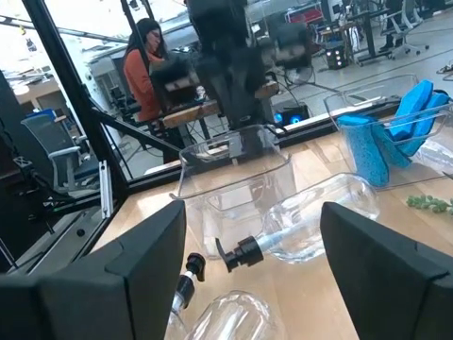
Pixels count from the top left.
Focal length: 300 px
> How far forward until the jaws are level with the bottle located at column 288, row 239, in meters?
Approximately 0.21 m.
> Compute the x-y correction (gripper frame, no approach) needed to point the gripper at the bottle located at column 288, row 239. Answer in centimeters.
6 cm to the right / 15 cm down.
